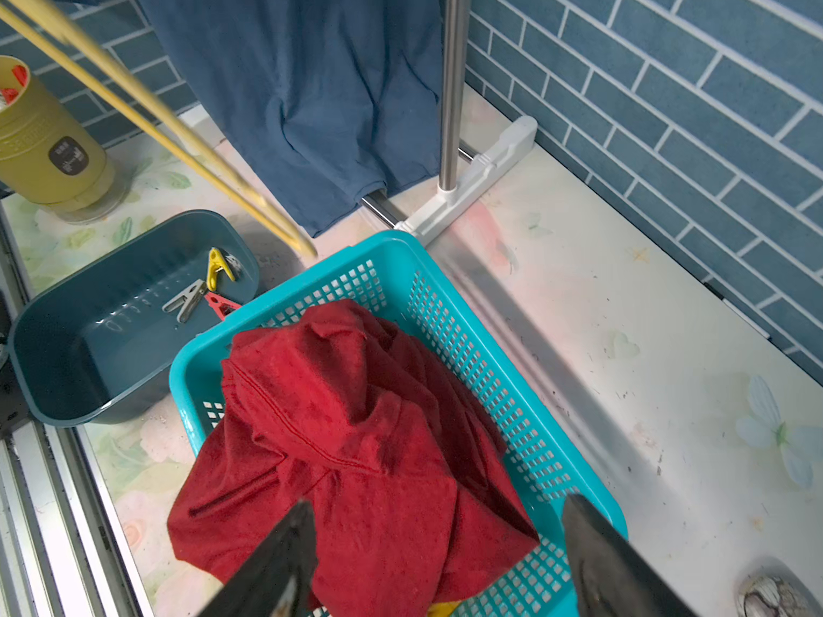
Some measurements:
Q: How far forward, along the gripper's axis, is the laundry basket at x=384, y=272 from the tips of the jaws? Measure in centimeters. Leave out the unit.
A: 32.8
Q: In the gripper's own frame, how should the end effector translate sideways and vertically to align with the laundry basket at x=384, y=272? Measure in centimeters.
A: left by 5.7 / down by 6.8
